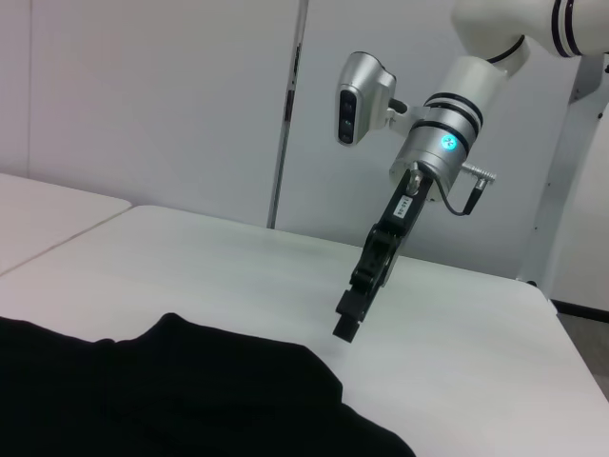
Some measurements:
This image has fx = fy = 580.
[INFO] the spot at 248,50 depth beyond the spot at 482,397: 279 millimeters.
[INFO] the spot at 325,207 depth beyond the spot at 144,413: 426 millimeters.
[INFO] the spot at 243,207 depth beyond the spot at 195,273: 195 millimeters.
